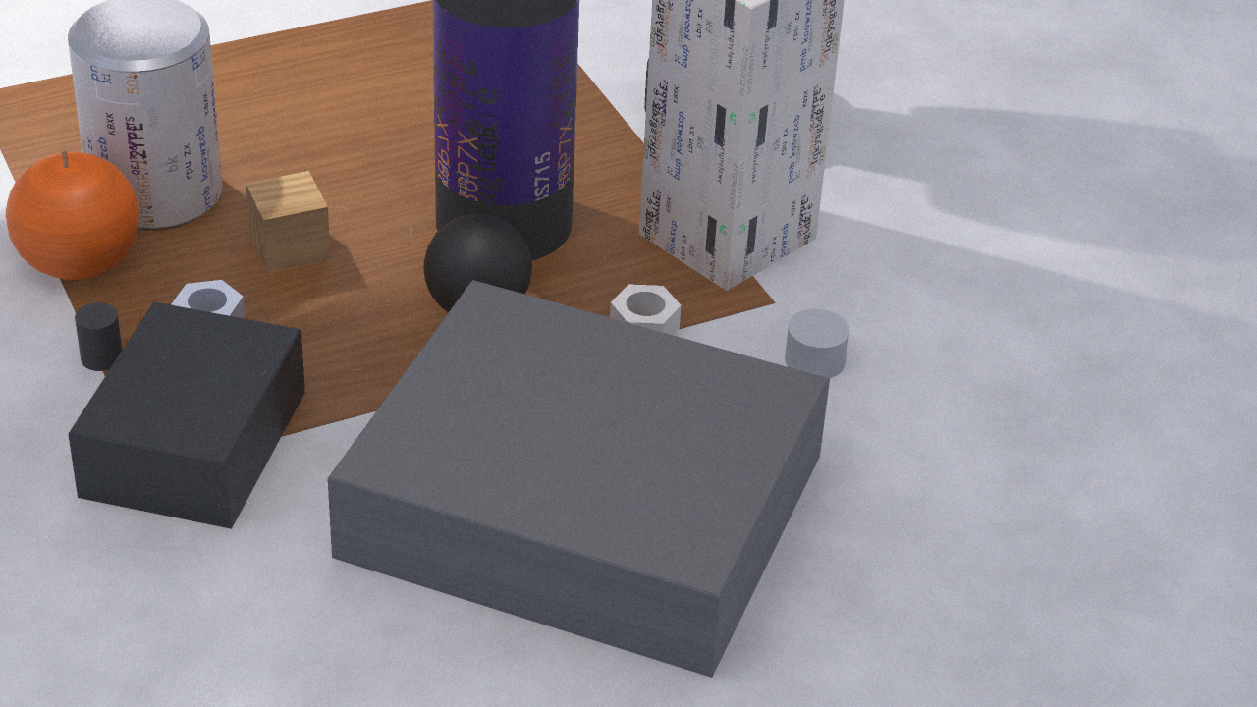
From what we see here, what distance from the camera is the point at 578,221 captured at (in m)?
1.295

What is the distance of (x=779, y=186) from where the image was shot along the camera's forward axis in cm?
123.6

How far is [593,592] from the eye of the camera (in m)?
1.029

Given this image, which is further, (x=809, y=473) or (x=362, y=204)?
(x=362, y=204)

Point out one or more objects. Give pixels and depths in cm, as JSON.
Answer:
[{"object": "cap", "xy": [98, 336], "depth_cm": 116.4}, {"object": "can", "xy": [150, 104], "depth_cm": 121.5}]

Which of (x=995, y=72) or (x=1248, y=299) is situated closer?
(x=1248, y=299)

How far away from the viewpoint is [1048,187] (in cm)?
134.1

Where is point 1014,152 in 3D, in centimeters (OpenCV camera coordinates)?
(22.8, -11.9, 136.6)

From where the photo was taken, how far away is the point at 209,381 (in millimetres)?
1111

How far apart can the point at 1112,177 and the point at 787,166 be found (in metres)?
0.231

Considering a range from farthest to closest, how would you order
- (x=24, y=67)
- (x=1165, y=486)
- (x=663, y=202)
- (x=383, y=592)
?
(x=24, y=67) > (x=663, y=202) > (x=1165, y=486) > (x=383, y=592)

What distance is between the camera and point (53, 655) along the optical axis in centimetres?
102.9

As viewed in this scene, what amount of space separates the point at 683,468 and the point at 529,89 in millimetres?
241

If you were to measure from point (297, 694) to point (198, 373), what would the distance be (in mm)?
182

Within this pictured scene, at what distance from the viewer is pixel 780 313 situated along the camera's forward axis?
1239 mm

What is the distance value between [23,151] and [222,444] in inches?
13.10

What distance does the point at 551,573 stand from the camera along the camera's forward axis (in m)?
1.032

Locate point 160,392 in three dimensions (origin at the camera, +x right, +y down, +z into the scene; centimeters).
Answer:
(-22.3, 1.9, 110.3)
